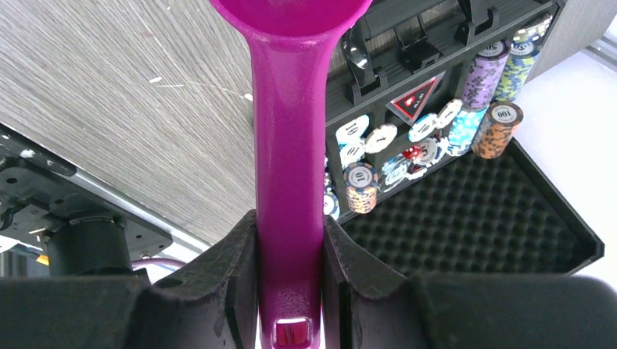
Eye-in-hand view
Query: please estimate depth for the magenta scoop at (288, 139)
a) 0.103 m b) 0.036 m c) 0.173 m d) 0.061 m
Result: a
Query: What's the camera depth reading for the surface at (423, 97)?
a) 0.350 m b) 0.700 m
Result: a
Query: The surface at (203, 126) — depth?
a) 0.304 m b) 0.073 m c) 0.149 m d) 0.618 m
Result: a
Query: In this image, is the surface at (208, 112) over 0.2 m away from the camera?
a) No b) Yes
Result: b
